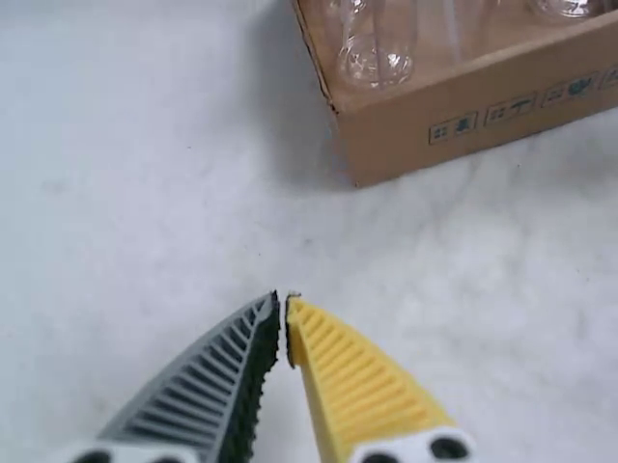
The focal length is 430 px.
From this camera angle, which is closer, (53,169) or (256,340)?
(256,340)

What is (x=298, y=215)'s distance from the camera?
0.241 meters

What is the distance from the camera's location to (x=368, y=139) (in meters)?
0.199

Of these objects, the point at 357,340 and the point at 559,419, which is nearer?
the point at 357,340

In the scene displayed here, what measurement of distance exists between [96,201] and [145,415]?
224 millimetres

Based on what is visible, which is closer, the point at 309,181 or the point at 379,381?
the point at 379,381

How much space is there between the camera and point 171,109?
30.0 centimetres

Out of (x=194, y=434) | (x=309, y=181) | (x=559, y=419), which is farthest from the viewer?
(x=309, y=181)

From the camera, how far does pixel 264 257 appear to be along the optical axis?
0.776 feet

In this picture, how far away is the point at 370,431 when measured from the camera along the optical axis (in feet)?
0.270

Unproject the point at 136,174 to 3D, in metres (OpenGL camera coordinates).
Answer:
(-0.112, 0.038, -0.282)

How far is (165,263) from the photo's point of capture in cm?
24.7

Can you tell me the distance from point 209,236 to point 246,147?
0.062m

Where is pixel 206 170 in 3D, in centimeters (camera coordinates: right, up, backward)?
(-6.5, 3.9, -27.0)

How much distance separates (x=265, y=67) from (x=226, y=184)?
89mm

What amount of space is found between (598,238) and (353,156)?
0.119m

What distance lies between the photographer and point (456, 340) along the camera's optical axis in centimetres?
19.9

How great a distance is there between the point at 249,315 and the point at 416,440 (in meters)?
0.062

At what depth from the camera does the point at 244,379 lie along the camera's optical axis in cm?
10.0

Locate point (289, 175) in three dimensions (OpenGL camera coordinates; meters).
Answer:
(-0.013, 0.034, -0.254)

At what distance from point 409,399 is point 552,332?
0.435ft

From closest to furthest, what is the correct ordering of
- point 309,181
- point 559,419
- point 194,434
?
1. point 194,434
2. point 559,419
3. point 309,181

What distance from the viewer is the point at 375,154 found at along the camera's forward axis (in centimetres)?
21.2
